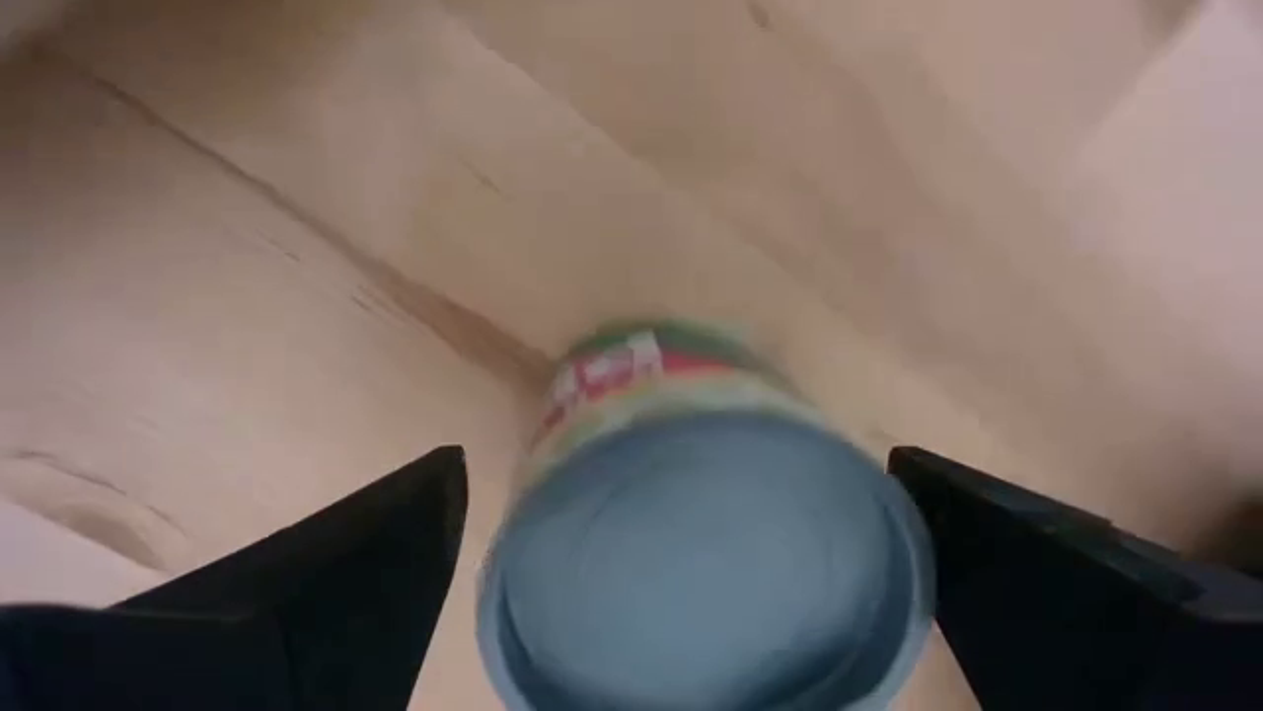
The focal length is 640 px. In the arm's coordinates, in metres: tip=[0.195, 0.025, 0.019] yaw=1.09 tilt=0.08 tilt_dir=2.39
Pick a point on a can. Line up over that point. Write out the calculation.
Can: at (703, 524)
Going straight down, the gripper lands at: (687, 470)
Error right in the image ~ 0.000 m
Error up in the image ~ 0.001 m
Image right, in the arm's axes = (cos(yaw), sin(yaw)) = (cos(1.09), sin(1.09)) = (0.462, 0.887)
Image up, in the arm's axes = (-sin(yaw), cos(yaw)) = (-0.887, 0.462)
Move = error right * image right + error up * image up = 0.000 * (0.462, 0.887) + 0.001 * (-0.887, 0.462) = (-0.001, 0.000) m
Target = tip + move = (0.195, 0.025) + (-0.001, 0.000) = (0.194, 0.025) m
Length of the move = sqrt((-0.001)**2 + 0.000**2) = 0.001 m
Already lined up (within 0.02 m)? 0.001 < 0.02, so yes
